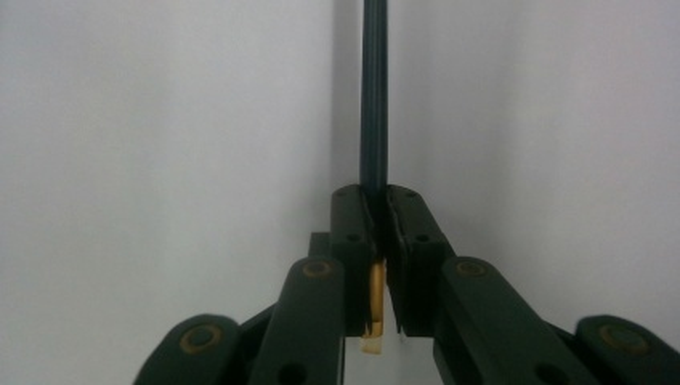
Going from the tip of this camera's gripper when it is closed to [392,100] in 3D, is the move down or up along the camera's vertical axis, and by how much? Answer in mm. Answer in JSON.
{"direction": "up", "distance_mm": 38}

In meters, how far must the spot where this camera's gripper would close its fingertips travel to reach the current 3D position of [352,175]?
0.01

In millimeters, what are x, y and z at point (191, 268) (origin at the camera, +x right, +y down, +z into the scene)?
(-50, 25, 116)

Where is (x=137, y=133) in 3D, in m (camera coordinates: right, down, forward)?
(-0.065, -0.019, 0.111)

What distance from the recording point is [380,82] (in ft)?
0.29

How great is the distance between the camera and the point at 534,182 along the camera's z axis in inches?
4.85

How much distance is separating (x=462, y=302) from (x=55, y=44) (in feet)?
0.44

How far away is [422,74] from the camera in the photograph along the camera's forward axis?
0.381 ft

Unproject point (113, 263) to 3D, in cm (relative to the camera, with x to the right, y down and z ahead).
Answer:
(-7.5, 2.3, 11.4)

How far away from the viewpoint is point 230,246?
0.382ft

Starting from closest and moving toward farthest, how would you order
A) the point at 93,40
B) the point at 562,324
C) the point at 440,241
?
the point at 440,241
the point at 93,40
the point at 562,324

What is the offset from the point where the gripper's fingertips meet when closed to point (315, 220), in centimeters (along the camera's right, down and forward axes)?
(-1.8, 0.2, 0.4)

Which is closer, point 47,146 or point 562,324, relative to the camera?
point 47,146

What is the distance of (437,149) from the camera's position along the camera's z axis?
0.391 feet

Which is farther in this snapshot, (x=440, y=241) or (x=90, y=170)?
(x=90, y=170)

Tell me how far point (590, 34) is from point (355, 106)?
86 mm

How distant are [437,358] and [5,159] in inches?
5.43

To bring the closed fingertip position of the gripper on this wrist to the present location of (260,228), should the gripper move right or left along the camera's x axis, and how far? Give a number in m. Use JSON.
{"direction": "left", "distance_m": 0.036}

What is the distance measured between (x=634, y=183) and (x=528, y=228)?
0.142ft

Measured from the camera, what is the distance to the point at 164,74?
110mm

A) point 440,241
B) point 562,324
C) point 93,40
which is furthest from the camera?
point 562,324

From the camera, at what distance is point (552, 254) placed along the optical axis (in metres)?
0.13

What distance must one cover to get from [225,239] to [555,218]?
11.7 centimetres

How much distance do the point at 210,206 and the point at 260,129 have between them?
30 millimetres

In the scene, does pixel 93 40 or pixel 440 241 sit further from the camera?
pixel 93 40

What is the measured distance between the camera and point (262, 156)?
11.4cm

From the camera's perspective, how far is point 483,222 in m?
0.12
